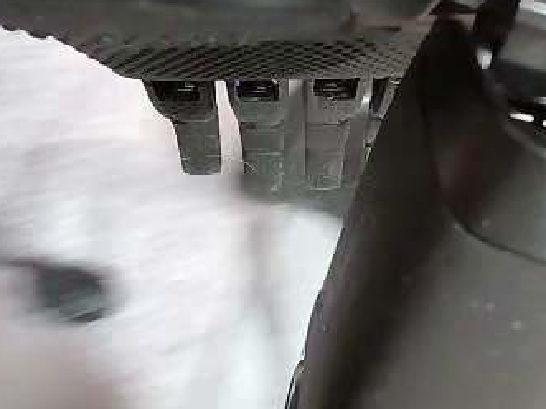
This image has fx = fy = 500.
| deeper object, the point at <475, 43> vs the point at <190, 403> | The point at <190, 403> |
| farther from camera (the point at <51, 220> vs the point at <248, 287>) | The point at <248, 287> |
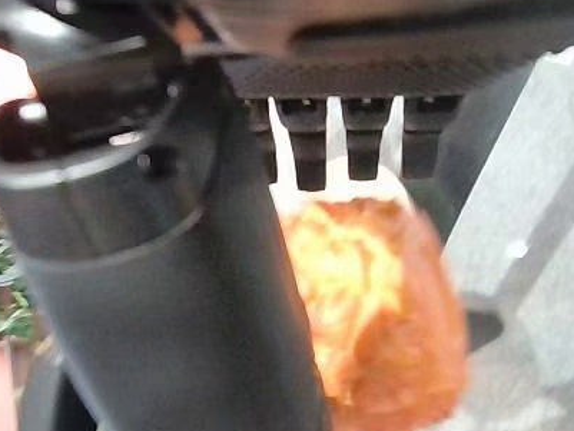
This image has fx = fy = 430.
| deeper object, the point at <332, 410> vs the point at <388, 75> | The point at <332, 410> |
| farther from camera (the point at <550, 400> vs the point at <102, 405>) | The point at <550, 400> |
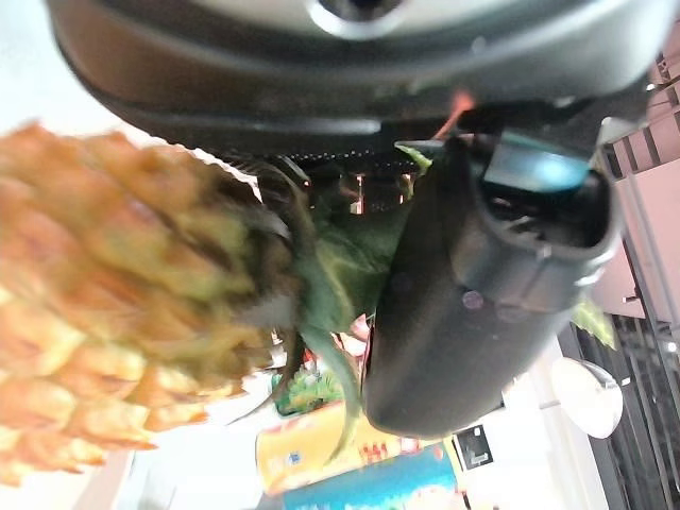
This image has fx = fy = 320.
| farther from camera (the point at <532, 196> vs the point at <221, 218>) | The point at <221, 218> |
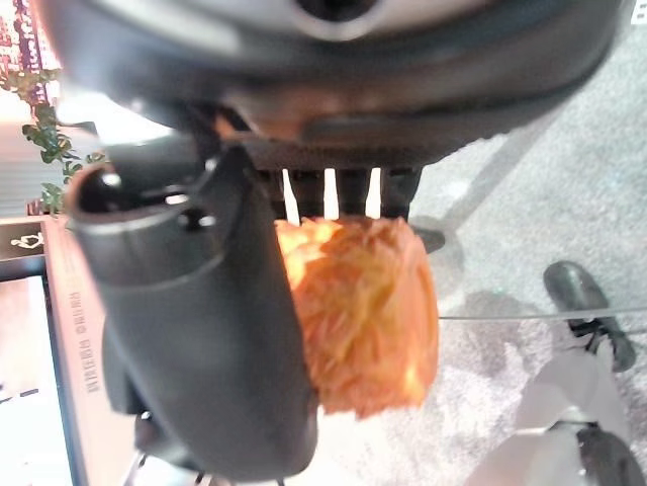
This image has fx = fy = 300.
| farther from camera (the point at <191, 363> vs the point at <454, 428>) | The point at <454, 428> |
